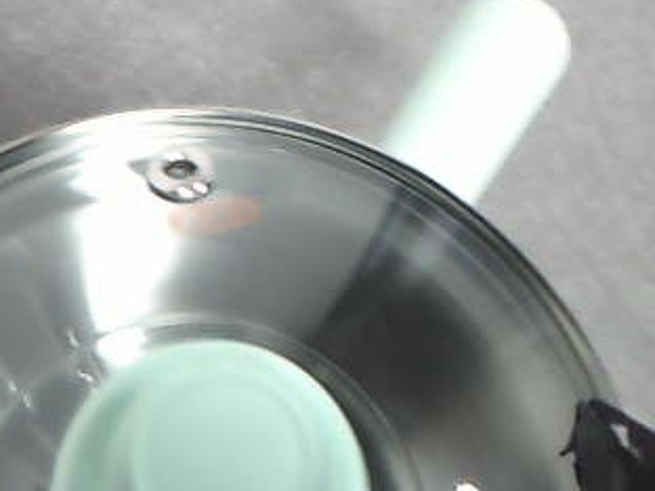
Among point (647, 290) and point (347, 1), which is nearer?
point (647, 290)

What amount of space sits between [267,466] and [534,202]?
260 millimetres

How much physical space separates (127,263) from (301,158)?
0.149ft

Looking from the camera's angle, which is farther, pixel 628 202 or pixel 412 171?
pixel 628 202

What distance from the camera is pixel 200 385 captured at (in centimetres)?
13.3

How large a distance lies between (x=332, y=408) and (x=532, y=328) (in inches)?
2.50

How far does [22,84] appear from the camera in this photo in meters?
0.354

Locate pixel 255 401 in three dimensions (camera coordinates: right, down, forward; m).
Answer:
(-0.010, 0.022, 0.134)

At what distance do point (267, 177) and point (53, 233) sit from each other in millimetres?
46

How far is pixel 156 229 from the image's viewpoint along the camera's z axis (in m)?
0.205

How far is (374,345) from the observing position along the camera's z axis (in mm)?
217

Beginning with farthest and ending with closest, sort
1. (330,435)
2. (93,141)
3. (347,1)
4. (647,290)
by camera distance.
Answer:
1. (347,1)
2. (647,290)
3. (93,141)
4. (330,435)

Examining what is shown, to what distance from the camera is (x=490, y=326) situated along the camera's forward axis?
20.1 cm

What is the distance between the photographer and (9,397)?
0.203 m

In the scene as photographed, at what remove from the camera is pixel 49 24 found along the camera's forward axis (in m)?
0.367

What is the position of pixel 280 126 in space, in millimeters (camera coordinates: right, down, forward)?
(-10, -25, 198)

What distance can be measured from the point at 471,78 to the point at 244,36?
0.163 m

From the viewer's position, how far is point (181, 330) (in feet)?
0.723

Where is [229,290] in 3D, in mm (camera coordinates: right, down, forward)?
(-22, 10, 218)

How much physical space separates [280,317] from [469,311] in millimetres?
45

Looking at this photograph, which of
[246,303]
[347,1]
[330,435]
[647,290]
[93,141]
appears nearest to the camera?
[330,435]

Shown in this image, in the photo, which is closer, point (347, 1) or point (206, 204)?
point (206, 204)

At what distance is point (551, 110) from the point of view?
390 mm
